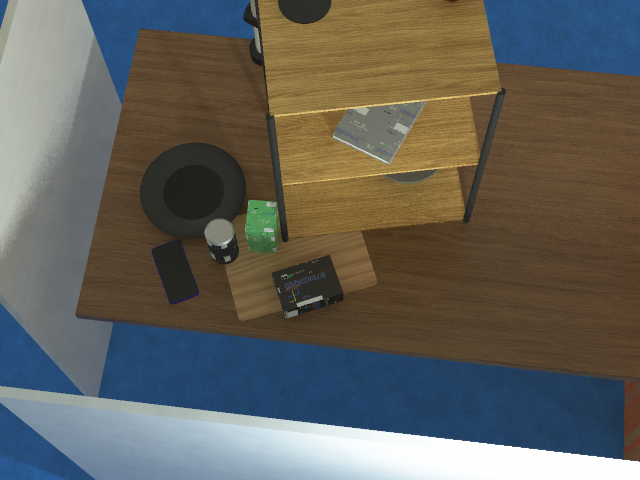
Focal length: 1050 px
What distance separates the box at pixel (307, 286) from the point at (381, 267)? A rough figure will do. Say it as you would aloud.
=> nineteen centimetres
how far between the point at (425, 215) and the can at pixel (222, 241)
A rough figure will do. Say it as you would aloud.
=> forty-nine centimetres
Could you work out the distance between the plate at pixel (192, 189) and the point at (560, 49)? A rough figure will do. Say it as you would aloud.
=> one hundred sixty-eight centimetres
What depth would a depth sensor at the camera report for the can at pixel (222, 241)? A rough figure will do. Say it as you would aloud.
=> two hundred thirty centimetres
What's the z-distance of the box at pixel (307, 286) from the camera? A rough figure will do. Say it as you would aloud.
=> two hundred thirty-three centimetres
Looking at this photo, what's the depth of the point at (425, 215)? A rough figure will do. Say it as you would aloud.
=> two hundred forty-four centimetres
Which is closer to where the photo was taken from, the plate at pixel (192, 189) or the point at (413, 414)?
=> the plate at pixel (192, 189)
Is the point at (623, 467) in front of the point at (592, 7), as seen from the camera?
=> yes
